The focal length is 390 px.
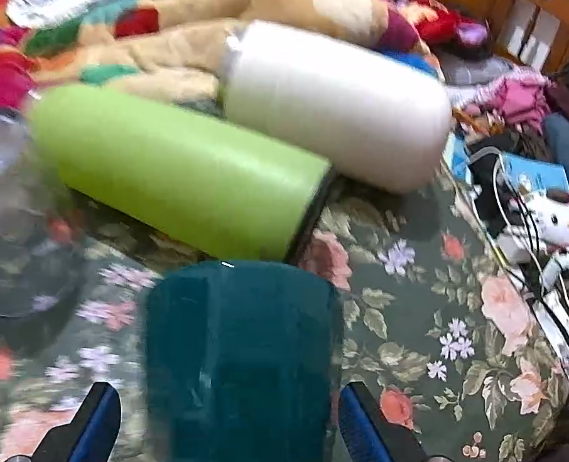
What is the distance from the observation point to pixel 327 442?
0.319 ft

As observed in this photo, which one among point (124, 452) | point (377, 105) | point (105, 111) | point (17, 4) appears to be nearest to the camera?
point (124, 452)

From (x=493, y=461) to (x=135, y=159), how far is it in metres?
0.233

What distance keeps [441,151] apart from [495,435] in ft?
0.533

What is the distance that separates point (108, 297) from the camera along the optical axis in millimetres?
170

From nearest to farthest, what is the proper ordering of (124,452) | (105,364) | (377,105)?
(124,452), (105,364), (377,105)

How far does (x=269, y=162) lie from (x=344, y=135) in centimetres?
7.3

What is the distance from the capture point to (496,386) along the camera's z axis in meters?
0.182

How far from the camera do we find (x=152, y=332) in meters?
0.098

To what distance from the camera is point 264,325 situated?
0.091m

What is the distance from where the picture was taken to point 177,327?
9.4 centimetres

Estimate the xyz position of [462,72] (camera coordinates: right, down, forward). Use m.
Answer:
(0.516, -0.465, 0.958)

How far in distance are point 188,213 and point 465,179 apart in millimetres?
646

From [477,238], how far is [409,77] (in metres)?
0.124

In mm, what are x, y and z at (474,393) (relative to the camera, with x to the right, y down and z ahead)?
(106, 82, 177)

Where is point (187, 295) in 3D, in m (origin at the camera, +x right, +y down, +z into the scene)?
(-0.025, 0.016, 0.095)

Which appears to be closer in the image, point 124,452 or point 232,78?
point 124,452

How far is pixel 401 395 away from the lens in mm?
169

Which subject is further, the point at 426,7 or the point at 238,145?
the point at 426,7

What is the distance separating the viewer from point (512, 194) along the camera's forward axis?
0.526 m

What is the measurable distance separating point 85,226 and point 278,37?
0.157 meters

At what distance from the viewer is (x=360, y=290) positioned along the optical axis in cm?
20.3

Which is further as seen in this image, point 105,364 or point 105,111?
point 105,111
